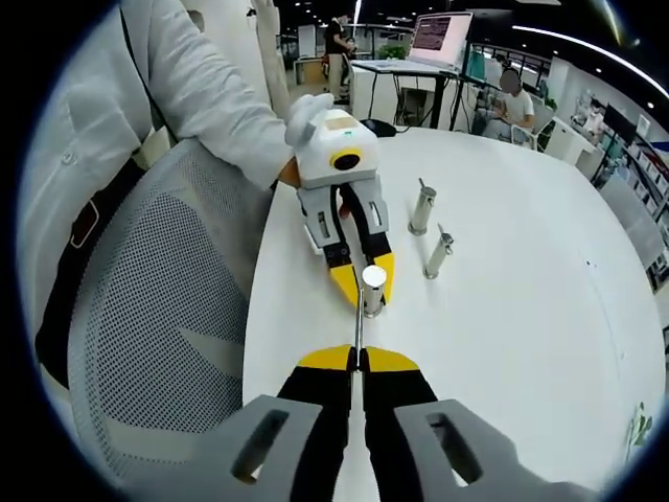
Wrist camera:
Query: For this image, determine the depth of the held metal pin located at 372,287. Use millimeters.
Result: Approximately 167 millimeters
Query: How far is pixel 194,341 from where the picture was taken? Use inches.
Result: Approximately 7.1 inches
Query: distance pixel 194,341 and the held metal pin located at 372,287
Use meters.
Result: Approximately 0.195 meters
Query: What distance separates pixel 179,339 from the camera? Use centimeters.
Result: Approximately 16.5 centimeters
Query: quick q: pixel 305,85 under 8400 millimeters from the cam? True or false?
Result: True
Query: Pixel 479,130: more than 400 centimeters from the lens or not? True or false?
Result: False
